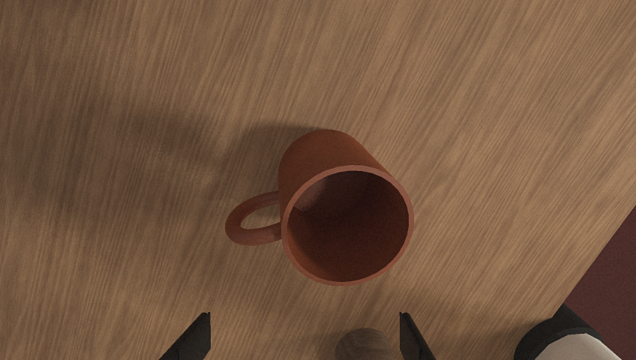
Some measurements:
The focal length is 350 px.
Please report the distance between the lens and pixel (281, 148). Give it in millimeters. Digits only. 264
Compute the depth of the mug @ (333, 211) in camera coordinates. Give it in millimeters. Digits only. 283
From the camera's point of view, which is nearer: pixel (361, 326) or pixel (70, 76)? pixel (70, 76)
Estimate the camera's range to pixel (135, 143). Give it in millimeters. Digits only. 249
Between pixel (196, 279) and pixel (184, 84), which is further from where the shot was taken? pixel (196, 279)
